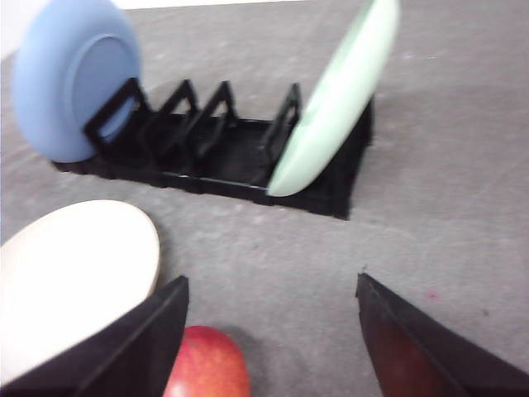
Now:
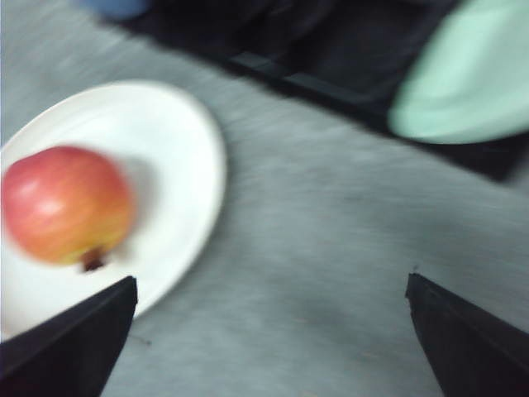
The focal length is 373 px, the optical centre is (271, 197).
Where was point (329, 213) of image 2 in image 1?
[238, 261]
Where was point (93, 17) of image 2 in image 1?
[52, 166]
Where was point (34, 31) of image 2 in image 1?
[3, 182]
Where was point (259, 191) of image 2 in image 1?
[188, 258]
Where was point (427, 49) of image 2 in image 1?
[285, 147]
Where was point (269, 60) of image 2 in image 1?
[185, 171]
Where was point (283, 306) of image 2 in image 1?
hidden
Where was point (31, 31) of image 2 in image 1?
[1, 183]
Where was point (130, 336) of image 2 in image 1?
on the gripper
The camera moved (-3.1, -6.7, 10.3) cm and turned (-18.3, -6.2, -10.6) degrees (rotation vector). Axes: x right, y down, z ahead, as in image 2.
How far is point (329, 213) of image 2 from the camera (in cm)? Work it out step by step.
Same point in image 1: (238, 261)
Lens distortion: small
With the camera's turn undone = (238, 261) rotated by (18.3, 6.2, 10.6) degrees = (279, 138)
Disparity in y = 138 − 213 = -75 px
Pixels from centre = 138 − 197 = -59 px
Depth = (focal length × move down − pixels from centre × move ahead) ÷ disparity = (373 × (-6.7) − (-59) × 10.3) ÷ (-75) = (-2499.1 − (-607.7)) ÷ (-75) = -1891.4 ÷ (-75) = 25.2 cm
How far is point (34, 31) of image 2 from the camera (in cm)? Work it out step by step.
Same point in image 1: (3, 182)
Lens distortion: small
With the camera's turn undone = (3, 182) rotated by (18.3, 6.2, 10.6) degrees = (59, 15)
Disparity in x = 59 − 34 = 25 px
Pixels from centre = 59 − 271 = -212 px
Depth = (focal length × move right − pixels from centre × move ahead) ÷ disparity = (373 × (-3.1) − (-212) × 10.3) ÷ 25 = (-1156.3 − (-2183.6)) ÷ 25 = 1027.3 ÷ 25 = 41.1 cm
